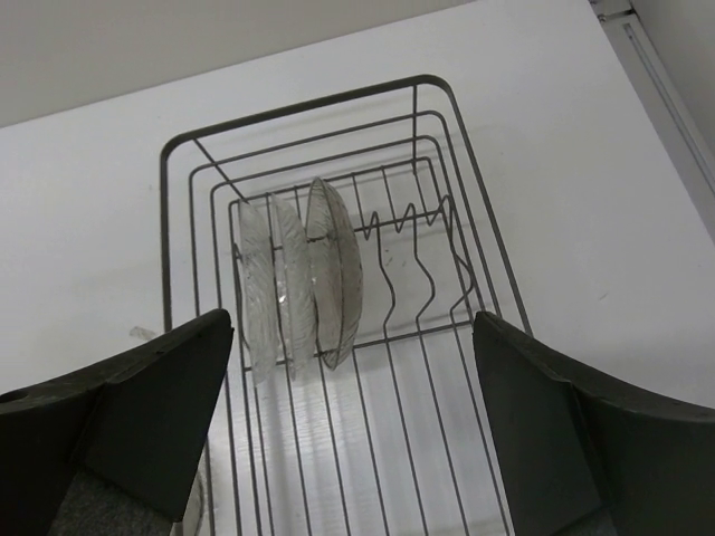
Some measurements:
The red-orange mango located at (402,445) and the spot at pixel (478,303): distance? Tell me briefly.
There isn't a red-orange mango in this view.
Camera-to-spot at pixel (657,249) range? Tell me briefly.
I'd estimate 39.9cm.
Estimate the camera's range to the spot at pixel (554,146). Tell me briefly.
The spot at pixel (554,146) sits about 44.5cm away.
At what distance from the camera does the rack located at (324,103) appear? Tell me briefly.
The rack located at (324,103) sits about 36.3cm away.
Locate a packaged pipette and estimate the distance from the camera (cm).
The camera can't see the packaged pipette from here.
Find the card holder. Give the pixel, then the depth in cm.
I can't tell, because I don't see any card holder.
